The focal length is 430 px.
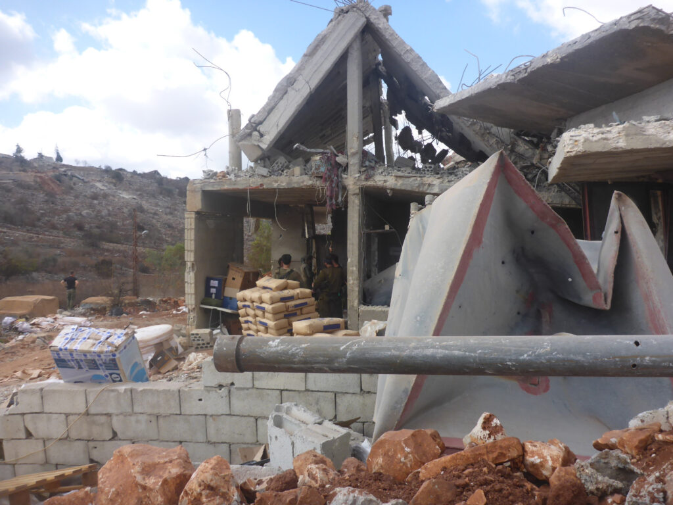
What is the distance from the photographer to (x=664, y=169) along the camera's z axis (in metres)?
4.83

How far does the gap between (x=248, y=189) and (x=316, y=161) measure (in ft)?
4.64

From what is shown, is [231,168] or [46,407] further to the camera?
[231,168]

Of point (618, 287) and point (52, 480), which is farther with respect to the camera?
point (52, 480)

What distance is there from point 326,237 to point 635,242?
10.1 m

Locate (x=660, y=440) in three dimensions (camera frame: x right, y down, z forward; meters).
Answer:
(1.03, 0.60, 1.37)

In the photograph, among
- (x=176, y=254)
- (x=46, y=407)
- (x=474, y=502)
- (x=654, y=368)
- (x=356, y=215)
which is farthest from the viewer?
(x=176, y=254)

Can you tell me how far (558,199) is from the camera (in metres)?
7.02

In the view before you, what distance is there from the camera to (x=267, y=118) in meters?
7.81

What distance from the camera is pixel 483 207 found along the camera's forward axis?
2.46 m

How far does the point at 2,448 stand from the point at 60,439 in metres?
0.83

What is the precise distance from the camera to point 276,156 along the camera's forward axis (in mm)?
8266

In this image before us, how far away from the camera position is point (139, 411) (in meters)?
4.84

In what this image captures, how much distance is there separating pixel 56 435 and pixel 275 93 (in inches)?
238

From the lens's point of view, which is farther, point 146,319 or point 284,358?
point 146,319

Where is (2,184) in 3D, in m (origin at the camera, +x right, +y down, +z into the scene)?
(-22.66, -4.61, 29.36)

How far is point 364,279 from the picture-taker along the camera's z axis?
801 centimetres

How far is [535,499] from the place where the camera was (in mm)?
1357

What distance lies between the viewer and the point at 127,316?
13.0 m

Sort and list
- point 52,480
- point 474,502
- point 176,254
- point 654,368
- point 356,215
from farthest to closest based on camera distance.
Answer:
point 176,254 → point 356,215 → point 52,480 → point 474,502 → point 654,368

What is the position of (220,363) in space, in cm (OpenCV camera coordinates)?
(-31, 30, 115)

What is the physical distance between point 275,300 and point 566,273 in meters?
4.55

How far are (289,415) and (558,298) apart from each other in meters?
2.34
